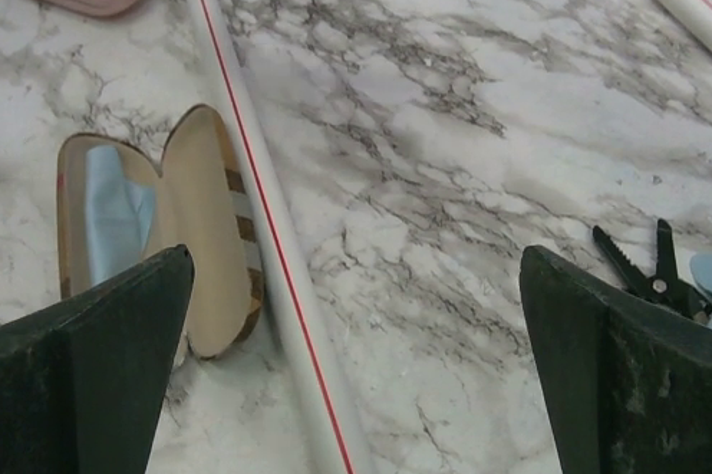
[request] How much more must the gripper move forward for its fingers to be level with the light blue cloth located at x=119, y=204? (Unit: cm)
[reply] About 12.5 cm along the axis.
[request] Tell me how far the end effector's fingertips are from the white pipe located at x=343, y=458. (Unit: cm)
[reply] Around 14.0 cm, I'd say.
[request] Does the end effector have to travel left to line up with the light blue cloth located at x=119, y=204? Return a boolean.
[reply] True
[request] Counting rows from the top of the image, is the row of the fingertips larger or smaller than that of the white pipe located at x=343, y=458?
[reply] The row number is smaller for the fingertips.
